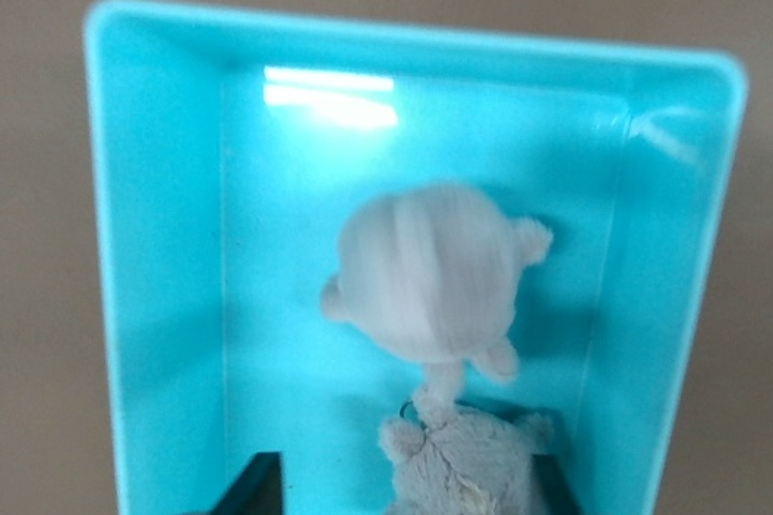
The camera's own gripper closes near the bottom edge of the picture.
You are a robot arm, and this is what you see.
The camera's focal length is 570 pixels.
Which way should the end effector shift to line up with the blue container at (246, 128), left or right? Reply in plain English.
Left, as far as I can tell.

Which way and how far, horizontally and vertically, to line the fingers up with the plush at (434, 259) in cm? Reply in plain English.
0.7 cm to the right and 6.6 cm up to line up with the plush at (434, 259).

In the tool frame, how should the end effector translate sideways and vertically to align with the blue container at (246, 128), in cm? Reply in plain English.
In the gripper's frame, pointing the fingers straight at the blue container at (246, 128) calls for a shift of 9.6 cm to the left and 13.4 cm up.

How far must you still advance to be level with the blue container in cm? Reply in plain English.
Looks like 15.6 cm.

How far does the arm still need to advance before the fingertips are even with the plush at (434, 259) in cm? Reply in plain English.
Something like 7.8 cm.

